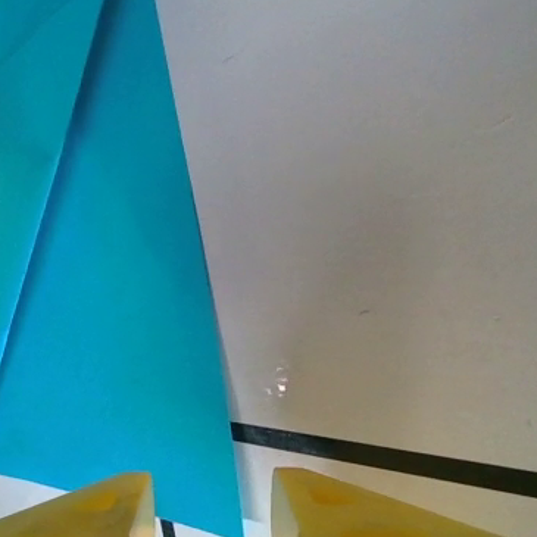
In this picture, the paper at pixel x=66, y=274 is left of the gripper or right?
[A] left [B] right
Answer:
A
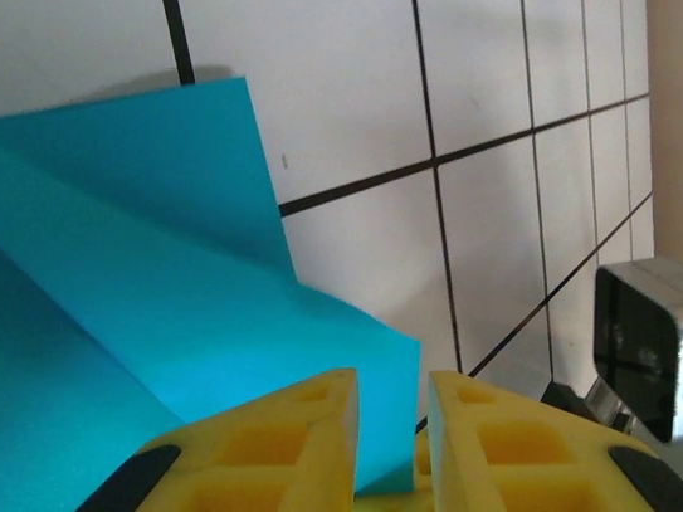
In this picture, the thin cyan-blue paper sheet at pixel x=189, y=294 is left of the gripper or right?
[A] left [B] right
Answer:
A
